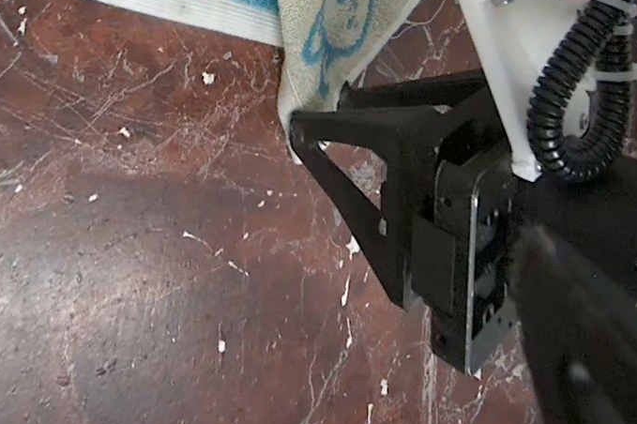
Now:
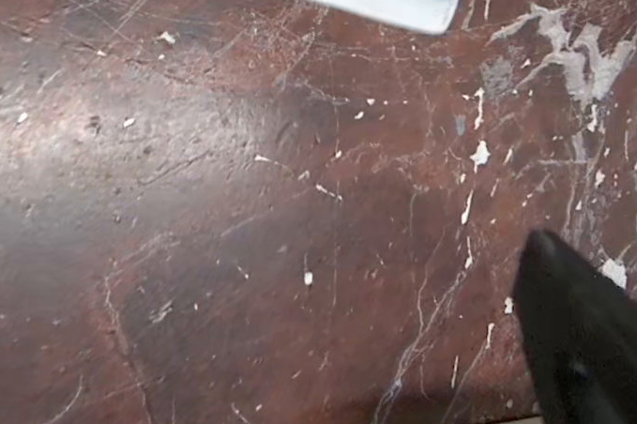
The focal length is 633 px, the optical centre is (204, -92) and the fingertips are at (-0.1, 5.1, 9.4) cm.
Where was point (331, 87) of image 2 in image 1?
[240, 179]
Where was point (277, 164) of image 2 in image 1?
[200, 240]
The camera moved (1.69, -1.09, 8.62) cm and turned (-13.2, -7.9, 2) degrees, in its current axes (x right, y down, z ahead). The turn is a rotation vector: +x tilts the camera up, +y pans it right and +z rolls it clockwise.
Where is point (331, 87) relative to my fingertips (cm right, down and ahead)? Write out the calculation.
Same point in image 1: (240, 179)
Lens distortion: small, but non-square pixels can throw off triangulation
Estimated depth ≈ 21.3 cm
Right of the camera ≈ 4.3 cm
Down from the camera ≈ 5.6 cm
Offset = (right, down, depth) − fingertips = (4.3, 5.6, 21.3) − (-0.1, 5.1, 9.4) = (4.4, 0.5, 11.9) cm
Would the fingertips close on that exact spot? no
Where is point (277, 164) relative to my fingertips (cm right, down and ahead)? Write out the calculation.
Same point in image 1: (200, 240)
Lens distortion: small, but non-square pixels can throw off triangulation
Estimated depth ≈ 21.1 cm
Right of the camera ≈ 2.4 cm
Down from the camera ≈ 8.0 cm
Offset = (right, down, depth) − fingertips = (2.4, 8.0, 21.1) − (-0.1, 5.1, 9.4) = (2.5, 2.9, 11.7) cm
Would the fingertips close on that exact spot? no
